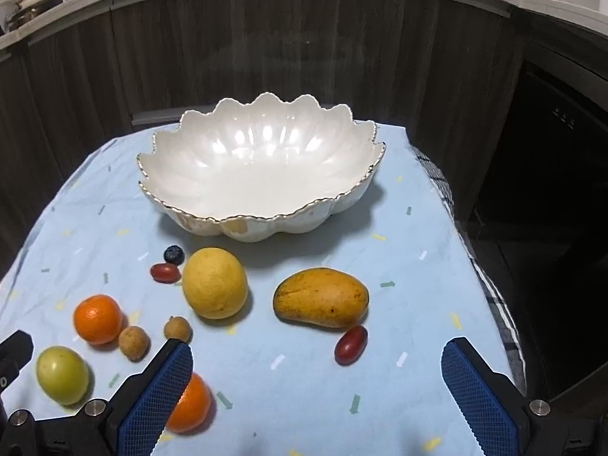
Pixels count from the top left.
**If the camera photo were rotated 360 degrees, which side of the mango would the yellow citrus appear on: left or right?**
left

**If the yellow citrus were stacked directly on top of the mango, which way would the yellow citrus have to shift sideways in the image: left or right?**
right

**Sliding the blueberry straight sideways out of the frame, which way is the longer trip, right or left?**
right

